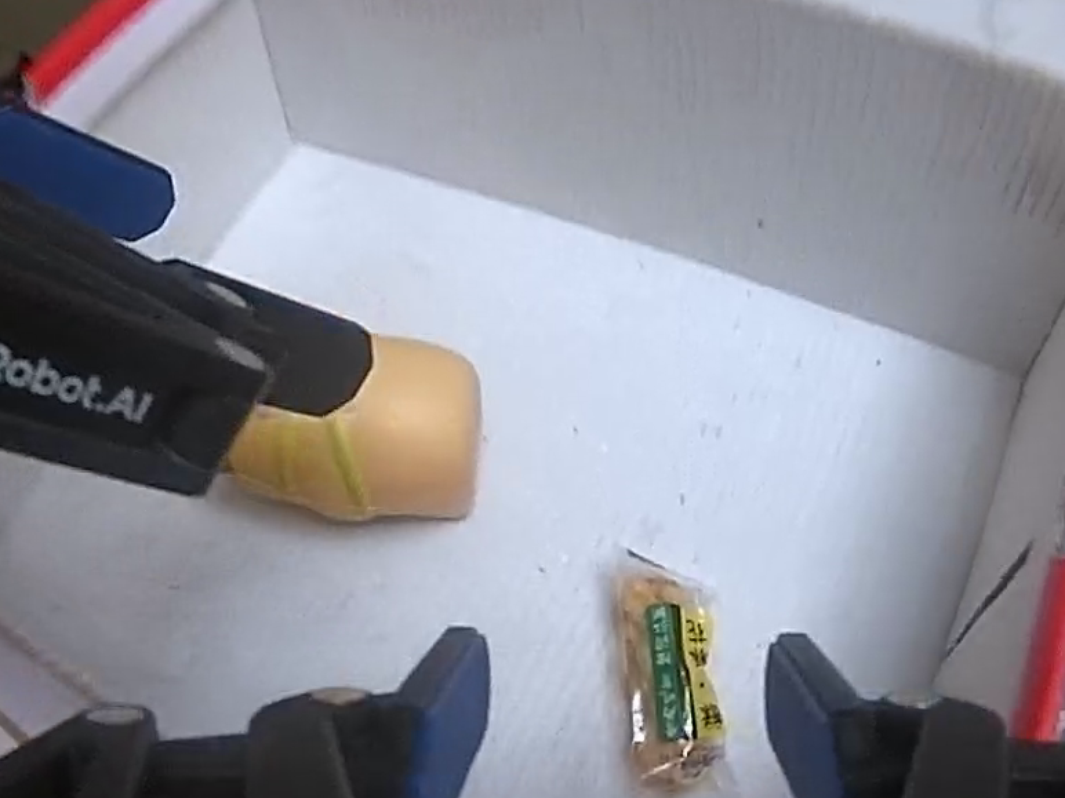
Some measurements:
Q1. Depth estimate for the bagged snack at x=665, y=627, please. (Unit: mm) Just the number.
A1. 248

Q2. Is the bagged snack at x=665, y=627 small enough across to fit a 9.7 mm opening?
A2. no

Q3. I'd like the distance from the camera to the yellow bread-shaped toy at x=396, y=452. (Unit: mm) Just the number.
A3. 251

